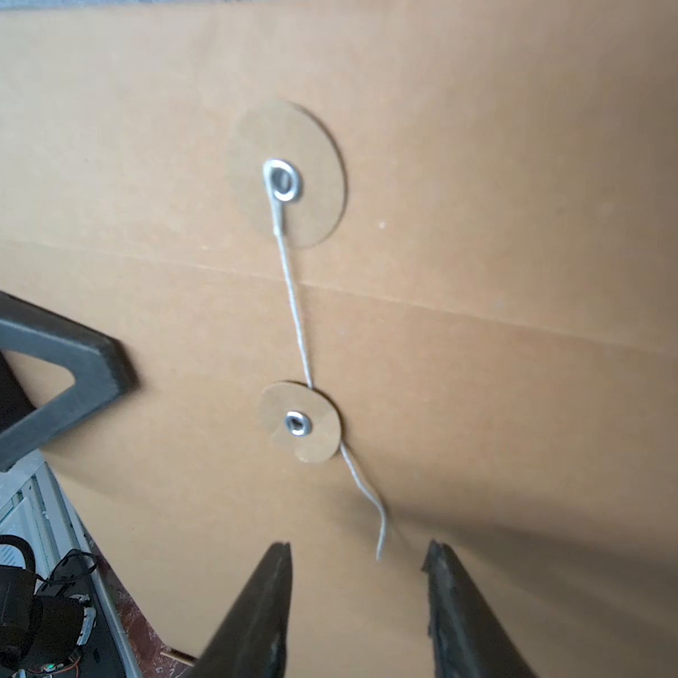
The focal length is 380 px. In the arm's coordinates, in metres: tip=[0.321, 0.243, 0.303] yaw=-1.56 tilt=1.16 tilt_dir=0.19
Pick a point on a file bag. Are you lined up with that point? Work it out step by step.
File bag: at (588, 353)
Going straight down, the gripper lands at: (389, 574)
Gap right in the image ≈ 0.057 m
Gap up in the image ≈ 0.020 m
Image right, in the arm's axes = (cos(yaw), sin(yaw)) = (cos(-1.56), sin(-1.56)) = (0.011, -1.000)
Image up, in the arm's axes = (-sin(yaw), cos(yaw)) = (1.000, 0.011)
Move = gap right × image right + gap up × image up = 0.057 × (0.011, -1.000) + 0.020 × (1.000, 0.011) = (0.021, -0.057) m
Goal = tip + move = (0.321, 0.243) + (0.021, -0.057) = (0.342, 0.186) m
Length of the move = √(0.021² + (-0.057)²) = 0.061 m
Lined up (within 0.02 m)? 0.061 ≥ 0.02, so no
